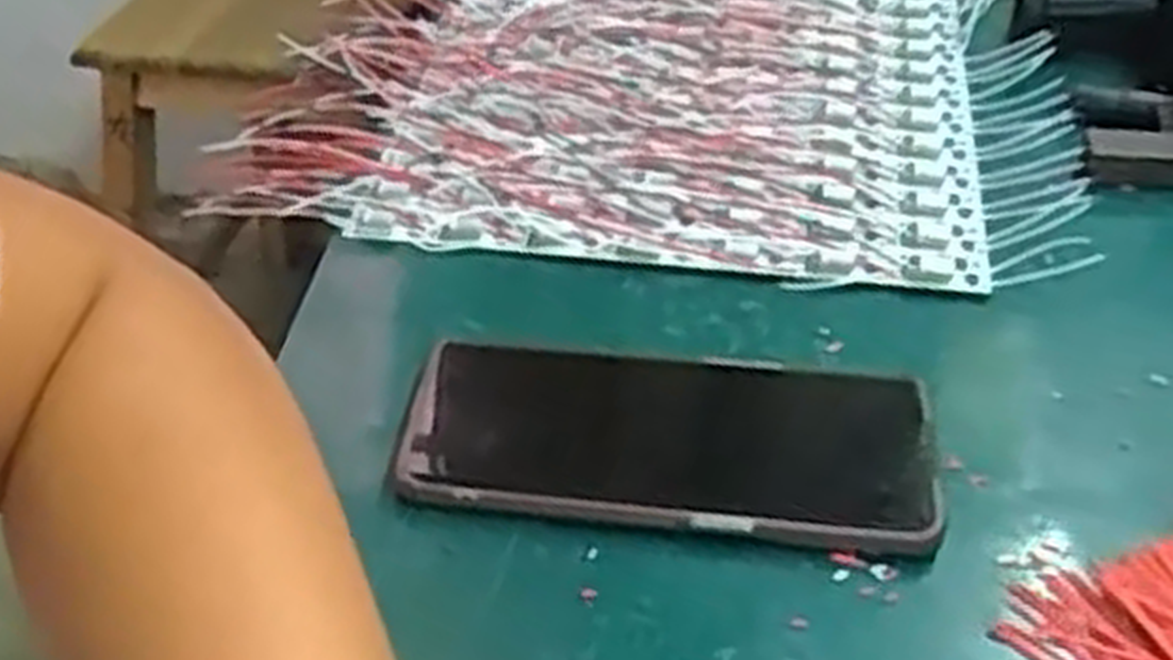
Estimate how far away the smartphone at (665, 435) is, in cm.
45.2
